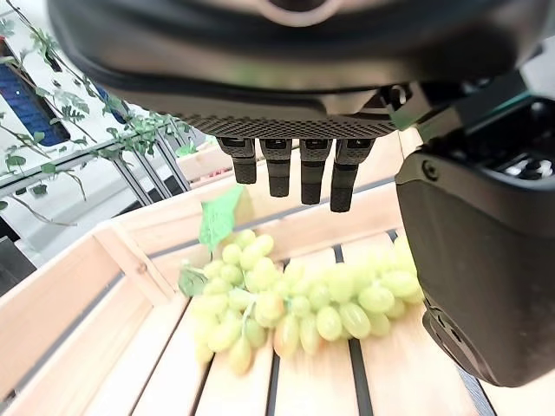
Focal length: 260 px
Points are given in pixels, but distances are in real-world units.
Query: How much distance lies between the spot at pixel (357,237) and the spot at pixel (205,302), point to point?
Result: 18.4 centimetres
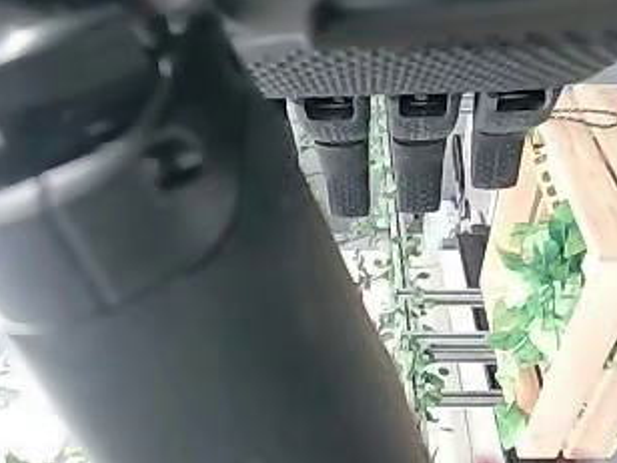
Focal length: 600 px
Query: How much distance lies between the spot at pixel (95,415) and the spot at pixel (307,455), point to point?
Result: 2.4 centimetres
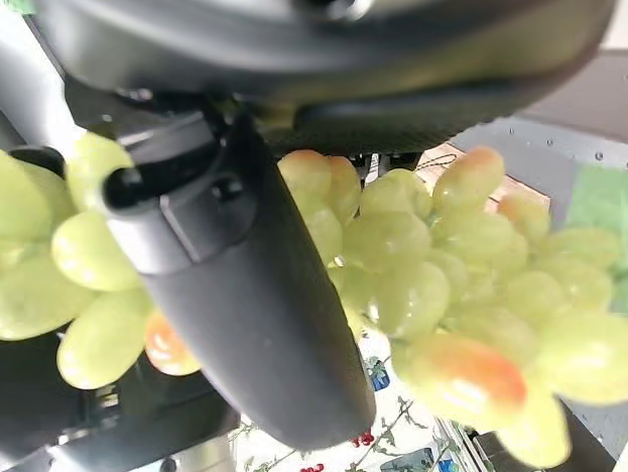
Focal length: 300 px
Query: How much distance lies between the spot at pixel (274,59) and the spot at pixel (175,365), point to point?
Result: 8.6 centimetres
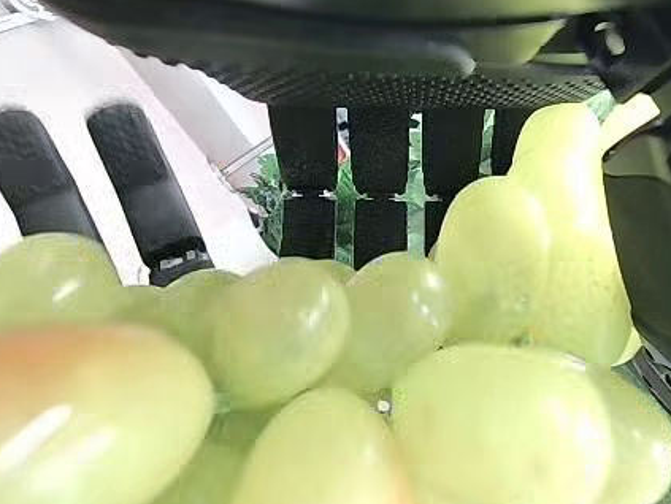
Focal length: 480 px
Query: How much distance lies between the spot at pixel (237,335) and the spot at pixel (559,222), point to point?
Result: 5.3 centimetres
